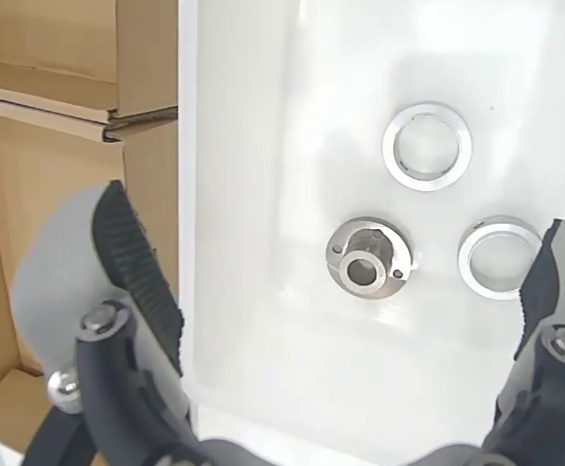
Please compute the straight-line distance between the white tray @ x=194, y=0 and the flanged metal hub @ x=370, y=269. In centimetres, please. Around 19.8 centimetres, point to point.
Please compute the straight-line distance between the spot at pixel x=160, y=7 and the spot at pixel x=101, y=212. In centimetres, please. Around 18.3 centimetres, point to point.
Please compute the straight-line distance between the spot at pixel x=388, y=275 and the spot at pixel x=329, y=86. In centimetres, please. Around 12.2 centimetres, point to point.
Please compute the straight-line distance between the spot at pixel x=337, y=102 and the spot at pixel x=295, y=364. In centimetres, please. Around 20.1 centimetres, point to point.
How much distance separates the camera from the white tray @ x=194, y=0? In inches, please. 10.0 inches, roughly.
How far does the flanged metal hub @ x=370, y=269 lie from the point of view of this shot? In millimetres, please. The depth is 262 millimetres.
